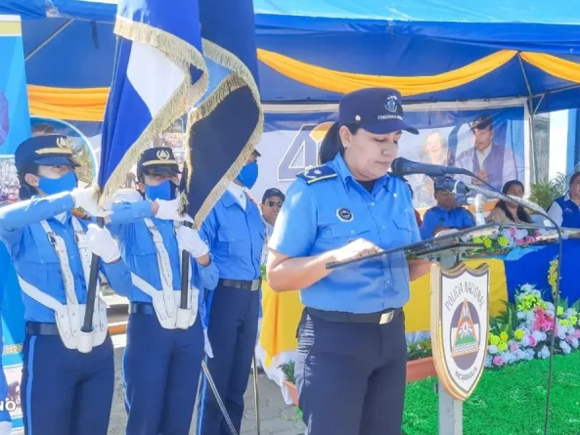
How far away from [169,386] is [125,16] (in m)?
1.77

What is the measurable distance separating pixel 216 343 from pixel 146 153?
116 centimetres

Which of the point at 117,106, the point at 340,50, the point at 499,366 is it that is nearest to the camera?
the point at 117,106

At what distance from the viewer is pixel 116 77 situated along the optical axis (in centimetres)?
170

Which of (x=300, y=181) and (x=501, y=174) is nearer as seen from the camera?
(x=300, y=181)

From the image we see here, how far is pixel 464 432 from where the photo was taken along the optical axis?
3.52m

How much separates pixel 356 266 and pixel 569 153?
8.42 metres

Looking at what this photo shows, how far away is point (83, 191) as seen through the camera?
209 cm

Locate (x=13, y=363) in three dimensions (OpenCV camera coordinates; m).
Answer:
(-1.38, 0.73, 2.85)

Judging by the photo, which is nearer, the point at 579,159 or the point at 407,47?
the point at 407,47

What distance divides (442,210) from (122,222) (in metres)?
3.56

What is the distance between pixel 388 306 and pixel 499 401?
2.45 metres

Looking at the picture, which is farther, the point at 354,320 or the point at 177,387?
the point at 177,387

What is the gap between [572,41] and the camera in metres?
4.31

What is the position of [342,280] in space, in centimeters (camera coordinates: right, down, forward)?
(18, 21, 198)

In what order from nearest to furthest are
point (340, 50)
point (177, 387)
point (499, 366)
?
point (177, 387) < point (499, 366) < point (340, 50)

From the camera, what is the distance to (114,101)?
1719 millimetres

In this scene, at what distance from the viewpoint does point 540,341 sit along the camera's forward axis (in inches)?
189

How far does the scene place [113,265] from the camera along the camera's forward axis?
8.26 ft

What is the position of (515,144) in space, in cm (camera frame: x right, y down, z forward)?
(313, -102, 814)

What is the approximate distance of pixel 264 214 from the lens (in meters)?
4.90

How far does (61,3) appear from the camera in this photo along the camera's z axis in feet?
9.41

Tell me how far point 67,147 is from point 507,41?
3.22m
